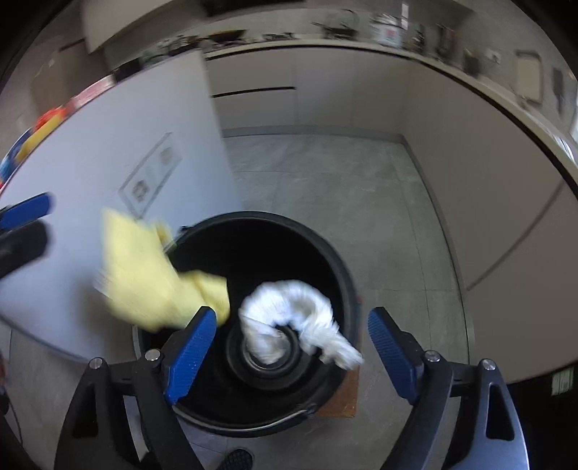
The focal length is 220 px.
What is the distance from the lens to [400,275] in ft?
3.037

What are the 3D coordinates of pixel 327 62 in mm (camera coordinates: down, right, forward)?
(-1272, 244, 1095)

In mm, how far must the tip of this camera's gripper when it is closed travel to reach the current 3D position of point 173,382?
81

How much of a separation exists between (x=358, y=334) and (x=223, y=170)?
2.167 feet

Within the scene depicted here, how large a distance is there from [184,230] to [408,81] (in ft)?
5.682

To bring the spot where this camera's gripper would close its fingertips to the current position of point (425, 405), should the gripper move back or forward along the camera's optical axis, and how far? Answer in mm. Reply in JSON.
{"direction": "back", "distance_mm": 82}

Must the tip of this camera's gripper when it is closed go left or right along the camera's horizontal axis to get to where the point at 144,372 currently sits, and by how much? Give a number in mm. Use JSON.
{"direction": "left", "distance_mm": 55}

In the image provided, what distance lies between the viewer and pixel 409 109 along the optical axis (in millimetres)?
1221

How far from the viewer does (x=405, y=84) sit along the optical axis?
110.1 cm

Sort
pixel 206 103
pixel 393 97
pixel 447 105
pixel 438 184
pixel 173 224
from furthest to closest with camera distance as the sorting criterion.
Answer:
pixel 393 97 → pixel 438 184 → pixel 447 105 → pixel 206 103 → pixel 173 224

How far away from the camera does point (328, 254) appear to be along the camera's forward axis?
8.77 inches

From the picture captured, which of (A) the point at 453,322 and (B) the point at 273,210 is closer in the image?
(A) the point at 453,322

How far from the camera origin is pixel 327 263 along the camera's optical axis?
0.219 m

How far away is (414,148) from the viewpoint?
4.203 ft

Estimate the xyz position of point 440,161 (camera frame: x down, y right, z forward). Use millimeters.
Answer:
(-492, 835, 958)

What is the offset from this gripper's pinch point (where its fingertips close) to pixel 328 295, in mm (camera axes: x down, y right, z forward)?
(13, 39, 105)

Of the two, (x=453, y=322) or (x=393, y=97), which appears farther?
(x=393, y=97)

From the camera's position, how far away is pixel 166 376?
61 millimetres

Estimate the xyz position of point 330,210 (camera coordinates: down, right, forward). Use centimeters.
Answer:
(-21.0, 21.0, 116.4)

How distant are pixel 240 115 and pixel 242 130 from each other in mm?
147

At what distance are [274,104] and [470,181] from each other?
4.707ft

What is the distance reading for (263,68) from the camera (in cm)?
117.7

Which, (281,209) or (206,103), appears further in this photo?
(281,209)

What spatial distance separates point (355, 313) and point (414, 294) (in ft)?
2.791

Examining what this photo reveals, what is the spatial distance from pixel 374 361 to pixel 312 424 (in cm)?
34.0

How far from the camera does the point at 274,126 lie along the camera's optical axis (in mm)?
1616

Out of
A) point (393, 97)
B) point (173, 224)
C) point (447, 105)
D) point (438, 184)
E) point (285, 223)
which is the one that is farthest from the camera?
point (393, 97)
